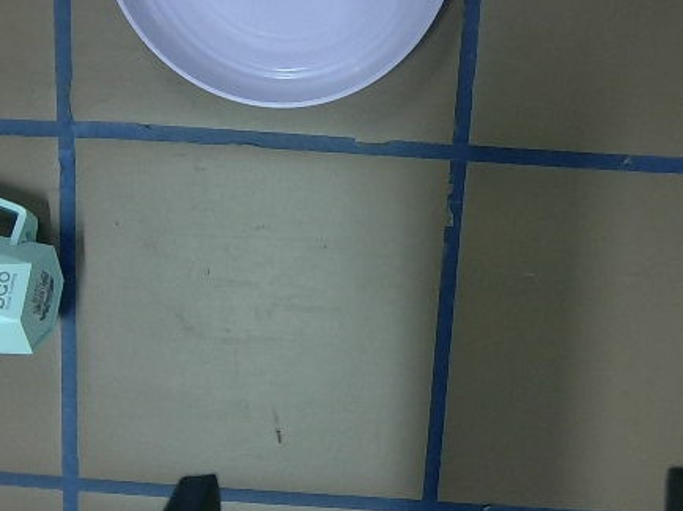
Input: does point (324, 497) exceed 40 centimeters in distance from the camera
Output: yes
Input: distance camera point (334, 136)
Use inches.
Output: Somewhere near 17.5 inches.
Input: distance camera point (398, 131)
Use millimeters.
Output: The camera is 440 millimeters from point (398, 131).
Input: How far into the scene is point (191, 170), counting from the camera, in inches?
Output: It's roughly 17.9 inches from the lens.
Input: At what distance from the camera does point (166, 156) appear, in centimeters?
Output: Close to 45.4 centimeters.
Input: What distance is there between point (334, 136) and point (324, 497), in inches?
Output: Estimated: 9.5 inches.
